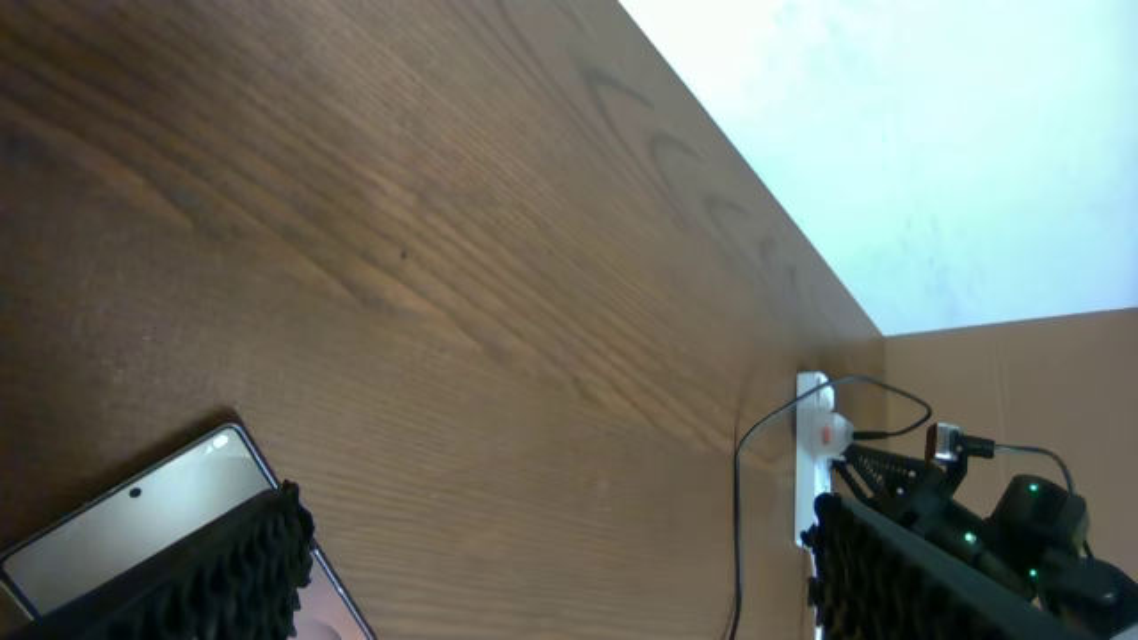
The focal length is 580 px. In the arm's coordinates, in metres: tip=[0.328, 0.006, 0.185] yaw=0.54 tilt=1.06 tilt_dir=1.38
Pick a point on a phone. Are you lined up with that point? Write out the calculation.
Phone: at (164, 521)
Going straight down, the gripper lands at: (179, 487)
Error right in the picture ≈ -0.002 m
Error up in the picture ≈ -0.013 m
Picture right, in the arm's axes = (cos(yaw), sin(yaw)) = (cos(0.54), sin(0.54)) = (0.858, 0.514)
Picture up, in the arm's axes = (-sin(yaw), cos(yaw)) = (-0.514, 0.858)
Move = error right × picture right + error up × picture up = -0.002 × (0.858, 0.514) + (-0.013) × (-0.514, 0.858) = (0.005, -0.012) m
New position = tip + move = (0.328, 0.006) + (0.005, -0.012) = (0.333, -0.006) m
Length of the move = √(0.005² + (-0.012)²) = 0.013 m
Lined up (within 0.02 m)? 0.013 < 0.02, so yes
